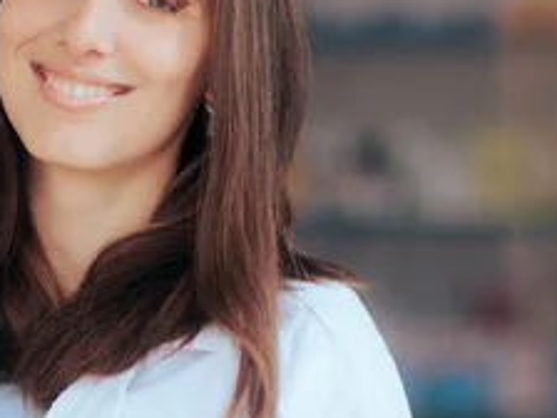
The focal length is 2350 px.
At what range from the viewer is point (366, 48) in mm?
5500

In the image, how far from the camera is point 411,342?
5545 mm

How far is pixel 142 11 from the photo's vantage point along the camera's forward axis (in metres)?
1.74

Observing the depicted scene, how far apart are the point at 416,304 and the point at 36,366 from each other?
390 cm

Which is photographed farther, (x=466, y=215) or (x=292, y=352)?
(x=466, y=215)

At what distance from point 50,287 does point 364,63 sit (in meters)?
3.82

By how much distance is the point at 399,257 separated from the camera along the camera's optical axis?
5616 millimetres

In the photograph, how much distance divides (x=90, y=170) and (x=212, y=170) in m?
0.13

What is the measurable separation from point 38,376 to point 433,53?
12.7 feet

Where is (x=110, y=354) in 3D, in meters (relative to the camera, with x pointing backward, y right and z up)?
(-1.70, -0.12, -0.11)

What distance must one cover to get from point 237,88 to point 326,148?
3.88 meters

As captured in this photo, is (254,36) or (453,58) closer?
(254,36)

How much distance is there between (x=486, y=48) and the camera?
5465mm

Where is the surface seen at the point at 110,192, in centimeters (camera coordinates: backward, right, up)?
(-180, -13, 1)

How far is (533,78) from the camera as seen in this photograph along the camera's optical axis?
5474 millimetres

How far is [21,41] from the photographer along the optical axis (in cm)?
177

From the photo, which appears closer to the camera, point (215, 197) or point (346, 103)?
point (215, 197)

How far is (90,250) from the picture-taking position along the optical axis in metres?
1.81

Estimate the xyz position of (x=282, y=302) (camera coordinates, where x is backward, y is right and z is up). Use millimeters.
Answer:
(-1710, 3, -68)

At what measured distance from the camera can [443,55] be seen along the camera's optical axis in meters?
5.56

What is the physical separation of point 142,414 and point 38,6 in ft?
1.05
